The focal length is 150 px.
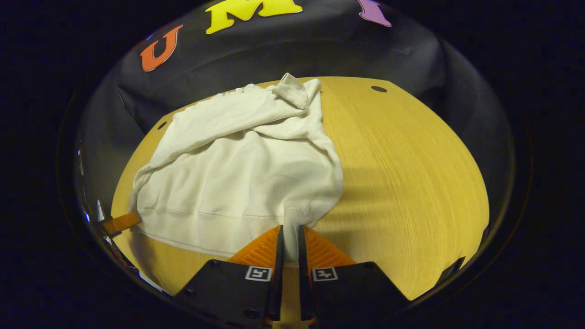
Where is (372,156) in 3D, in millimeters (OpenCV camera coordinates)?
(119, -21, 197)

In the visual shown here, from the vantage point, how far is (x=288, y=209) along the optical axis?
0.151 m

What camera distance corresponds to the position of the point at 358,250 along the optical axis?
4.77 inches

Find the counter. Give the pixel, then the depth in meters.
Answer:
[412, 182], 0.158 meters

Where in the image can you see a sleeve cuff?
(292,91)

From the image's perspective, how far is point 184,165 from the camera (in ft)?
0.671

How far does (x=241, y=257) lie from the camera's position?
0.083 m

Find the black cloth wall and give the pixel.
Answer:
(274, 50)

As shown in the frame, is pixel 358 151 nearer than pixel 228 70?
Yes

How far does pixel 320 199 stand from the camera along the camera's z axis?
0.525ft

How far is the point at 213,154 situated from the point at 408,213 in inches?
11.68

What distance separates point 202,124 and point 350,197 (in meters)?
0.321

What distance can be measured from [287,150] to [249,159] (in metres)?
0.056

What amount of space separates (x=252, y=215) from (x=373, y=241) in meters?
0.138

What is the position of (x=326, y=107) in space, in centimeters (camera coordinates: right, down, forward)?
(7.4, -15.4, 29.7)

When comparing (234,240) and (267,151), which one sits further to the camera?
(267,151)

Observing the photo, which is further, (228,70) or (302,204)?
(228,70)

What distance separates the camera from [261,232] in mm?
138

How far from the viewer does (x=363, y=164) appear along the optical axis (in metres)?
0.190

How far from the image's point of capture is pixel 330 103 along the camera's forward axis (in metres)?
0.307
